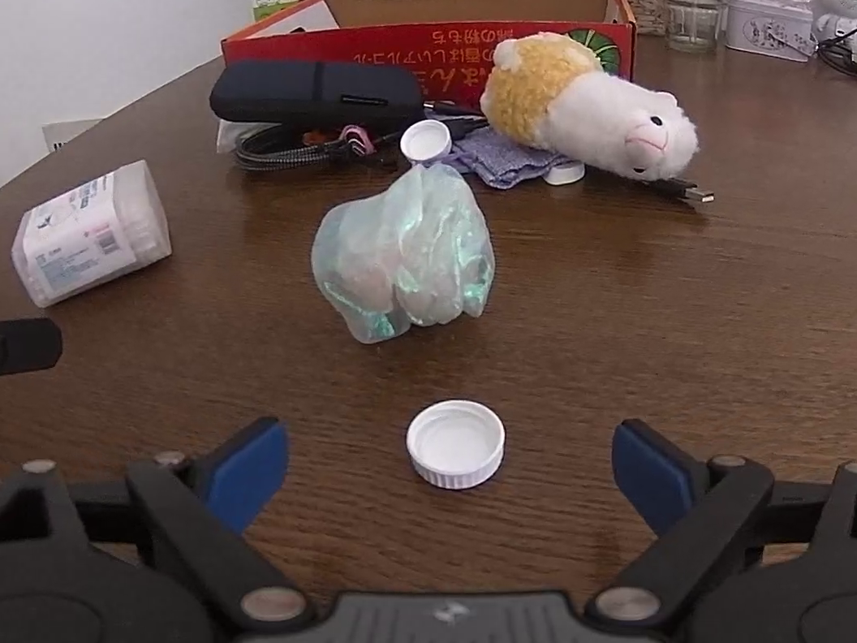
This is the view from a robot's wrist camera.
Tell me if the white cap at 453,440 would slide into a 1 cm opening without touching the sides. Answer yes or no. no
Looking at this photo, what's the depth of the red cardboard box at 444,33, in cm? 41.1 cm
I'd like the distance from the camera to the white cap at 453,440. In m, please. 0.187 m
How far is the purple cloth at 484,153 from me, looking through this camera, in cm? 34.5 cm
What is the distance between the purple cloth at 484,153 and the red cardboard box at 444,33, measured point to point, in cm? 12.7 cm
